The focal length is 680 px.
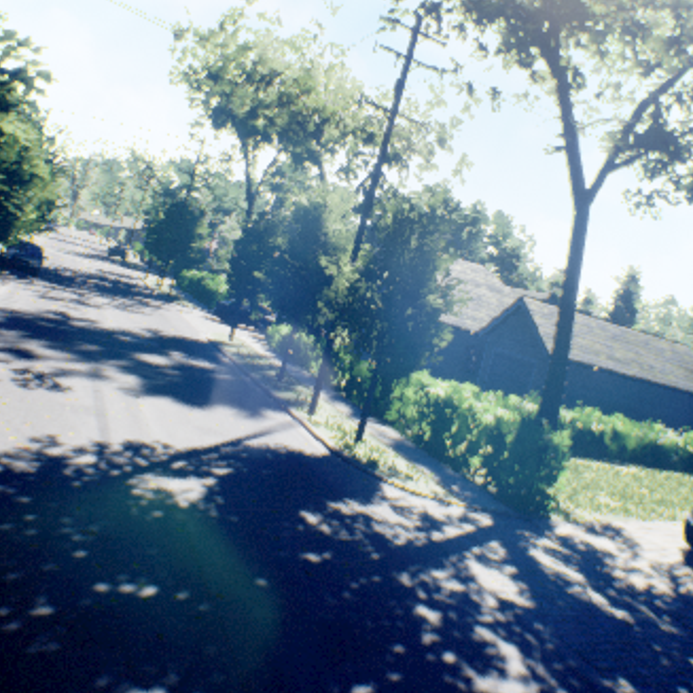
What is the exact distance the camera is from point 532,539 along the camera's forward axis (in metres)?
14.0

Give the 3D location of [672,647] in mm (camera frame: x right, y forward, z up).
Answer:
(4755, 10500, -4242)

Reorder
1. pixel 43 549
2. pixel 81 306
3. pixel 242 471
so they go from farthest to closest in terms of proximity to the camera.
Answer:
1. pixel 81 306
2. pixel 242 471
3. pixel 43 549

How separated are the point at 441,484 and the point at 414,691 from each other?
864cm

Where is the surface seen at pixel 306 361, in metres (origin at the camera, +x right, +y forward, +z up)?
(-1.67, 29.36, -0.39)

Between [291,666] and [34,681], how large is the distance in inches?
94.7

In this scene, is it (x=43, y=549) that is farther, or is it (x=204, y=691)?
(x=43, y=549)

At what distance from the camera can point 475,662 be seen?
8537 mm

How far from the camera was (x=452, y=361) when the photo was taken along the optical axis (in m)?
39.9

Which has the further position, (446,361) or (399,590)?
(446,361)

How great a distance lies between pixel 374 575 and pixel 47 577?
4.35 m

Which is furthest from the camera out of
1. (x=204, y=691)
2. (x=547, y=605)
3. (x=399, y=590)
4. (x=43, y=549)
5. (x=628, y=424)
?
(x=628, y=424)

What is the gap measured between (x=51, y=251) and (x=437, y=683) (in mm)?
63596

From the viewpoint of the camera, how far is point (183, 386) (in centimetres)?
1941

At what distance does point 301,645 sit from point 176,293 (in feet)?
153

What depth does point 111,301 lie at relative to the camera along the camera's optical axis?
3519 centimetres

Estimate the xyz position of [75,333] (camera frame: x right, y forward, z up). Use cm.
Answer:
(-896, 2300, 62)

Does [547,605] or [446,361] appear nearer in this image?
[547,605]

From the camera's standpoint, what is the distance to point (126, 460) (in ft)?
39.7

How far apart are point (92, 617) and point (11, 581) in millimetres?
992

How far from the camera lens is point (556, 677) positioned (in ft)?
28.6

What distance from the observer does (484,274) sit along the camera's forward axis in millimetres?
44667

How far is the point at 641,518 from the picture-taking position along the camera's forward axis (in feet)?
57.3
